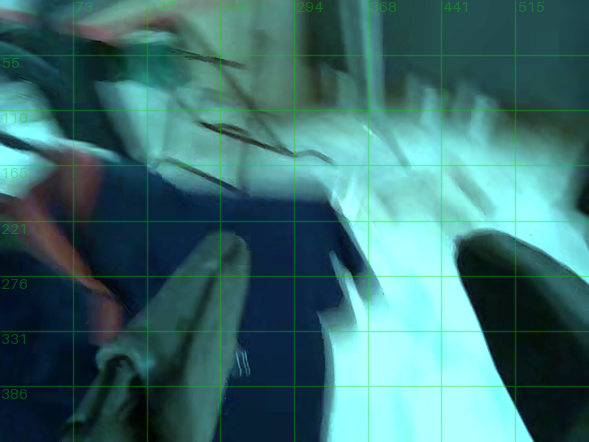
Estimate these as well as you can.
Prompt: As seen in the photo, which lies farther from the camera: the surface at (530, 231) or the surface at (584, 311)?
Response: surface at (530, 231)

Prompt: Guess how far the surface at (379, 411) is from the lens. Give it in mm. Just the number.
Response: 753

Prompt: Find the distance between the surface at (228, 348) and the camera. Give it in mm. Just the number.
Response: 81

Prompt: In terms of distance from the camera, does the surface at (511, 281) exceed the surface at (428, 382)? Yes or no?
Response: No.

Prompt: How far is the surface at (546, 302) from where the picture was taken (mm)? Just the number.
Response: 68

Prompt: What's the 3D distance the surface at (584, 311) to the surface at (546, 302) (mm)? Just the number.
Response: 6

